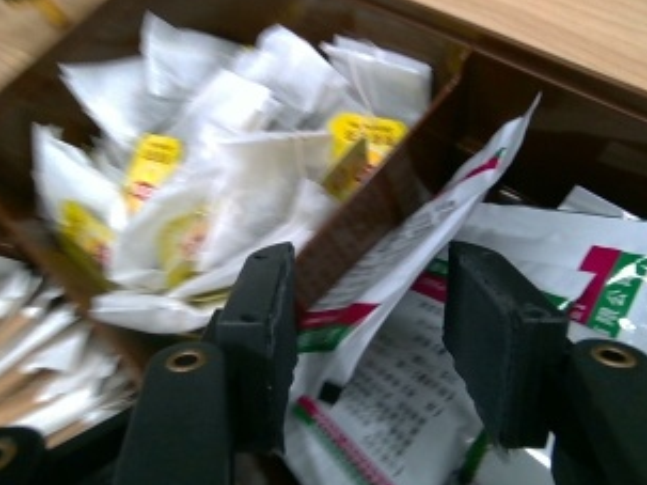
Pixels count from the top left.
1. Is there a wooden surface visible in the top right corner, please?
Yes, there is.
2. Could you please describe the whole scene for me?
A brown box with compartments sits on a light wooden surface, seen from above. One compartment holds white tea bags with yellow tags, another holds white packets with pink and green stripes, and thin paper-wrapped items lie at the lower left. Two black gripper fingers reach in from the bottom, on either side of one of the striped packets.
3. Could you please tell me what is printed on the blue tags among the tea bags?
The tags are actually yellow.
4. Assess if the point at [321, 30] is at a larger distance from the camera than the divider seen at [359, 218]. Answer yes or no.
Yes.
